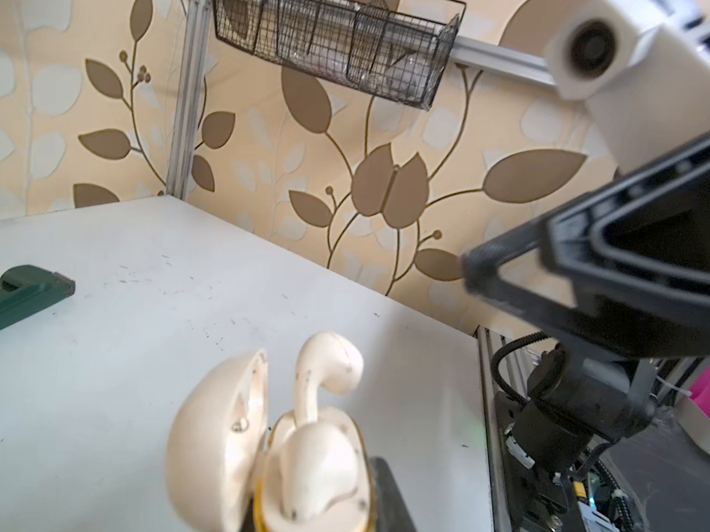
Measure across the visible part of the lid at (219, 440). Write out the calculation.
Actual size ≈ 1.8 cm
Edges: (172, 428), (258, 450)
Size in the image = √((258 - 172)² + (450 - 428)²) = 89 px
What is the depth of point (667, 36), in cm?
13.8
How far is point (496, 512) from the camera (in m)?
0.341
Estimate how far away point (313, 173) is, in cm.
75.7
